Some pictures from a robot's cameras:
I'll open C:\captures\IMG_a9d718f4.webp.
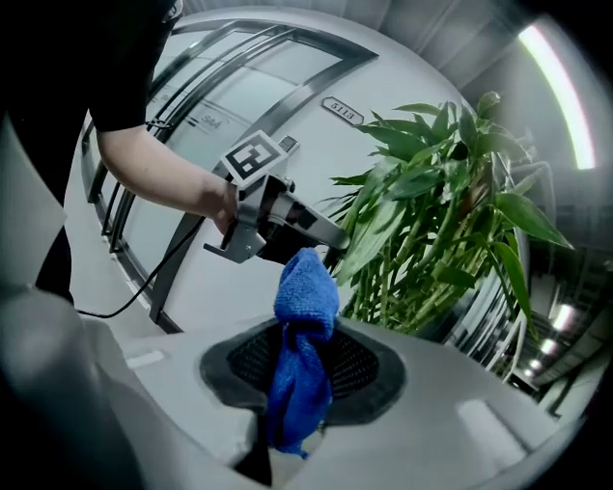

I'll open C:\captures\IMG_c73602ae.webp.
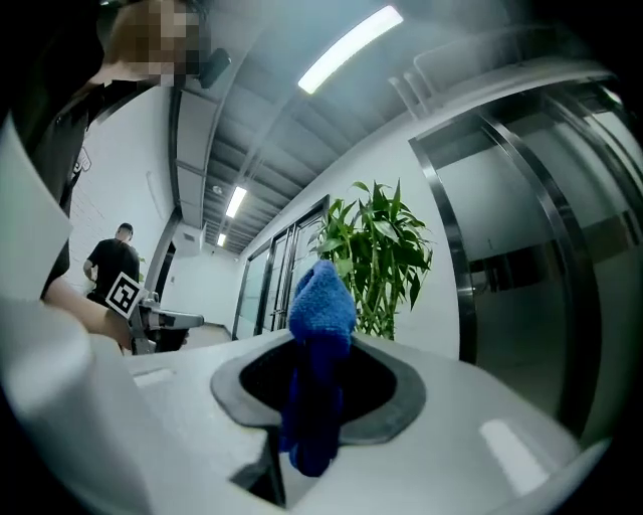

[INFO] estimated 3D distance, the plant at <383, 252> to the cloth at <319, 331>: 23.0 inches
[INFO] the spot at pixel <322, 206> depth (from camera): 81.5 inches
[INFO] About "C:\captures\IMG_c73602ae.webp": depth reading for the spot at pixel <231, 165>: 89.8 inches
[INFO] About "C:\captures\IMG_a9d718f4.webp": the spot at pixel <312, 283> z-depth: 3.3 inches
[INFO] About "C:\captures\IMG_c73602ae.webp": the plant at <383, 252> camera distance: 23.5 inches
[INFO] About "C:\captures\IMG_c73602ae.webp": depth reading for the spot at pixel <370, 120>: 60.4 inches
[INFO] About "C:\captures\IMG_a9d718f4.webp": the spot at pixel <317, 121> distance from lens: 25.5 inches
